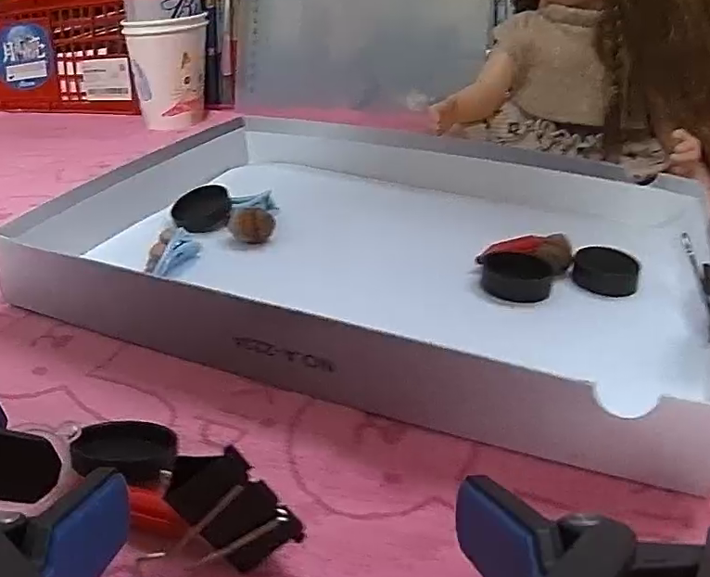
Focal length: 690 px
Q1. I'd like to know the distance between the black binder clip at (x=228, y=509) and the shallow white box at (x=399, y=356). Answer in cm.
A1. Approximately 7.7 centimeters.

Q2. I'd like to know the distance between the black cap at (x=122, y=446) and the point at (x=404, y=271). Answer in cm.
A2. Approximately 17.1 centimeters.

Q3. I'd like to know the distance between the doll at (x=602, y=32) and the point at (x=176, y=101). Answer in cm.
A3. Approximately 35.9 centimeters.

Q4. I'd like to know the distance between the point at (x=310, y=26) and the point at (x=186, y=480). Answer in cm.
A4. Approximately 50.3 centimeters.

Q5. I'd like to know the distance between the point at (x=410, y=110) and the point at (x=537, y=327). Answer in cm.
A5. Approximately 33.5 centimeters.

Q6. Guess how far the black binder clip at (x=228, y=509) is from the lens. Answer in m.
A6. Approximately 0.160 meters.

